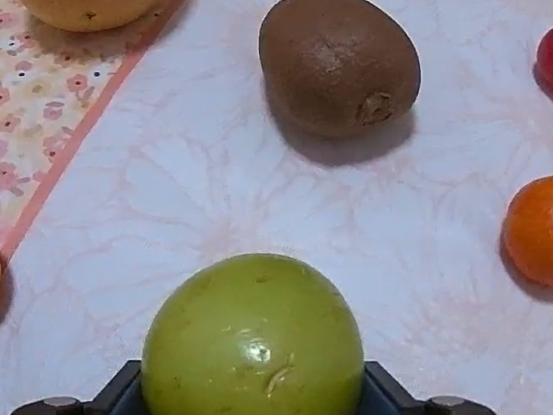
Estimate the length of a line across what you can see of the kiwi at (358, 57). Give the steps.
Physical span ≈ 5.1 cm
Opposite edges: (265, 77), (414, 46)
Span in pixels = sqrt((414 - 265)^2 + (77 - 46)^2) = 152 px
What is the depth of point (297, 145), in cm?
20.9
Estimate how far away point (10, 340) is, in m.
0.18
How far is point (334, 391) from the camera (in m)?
0.12
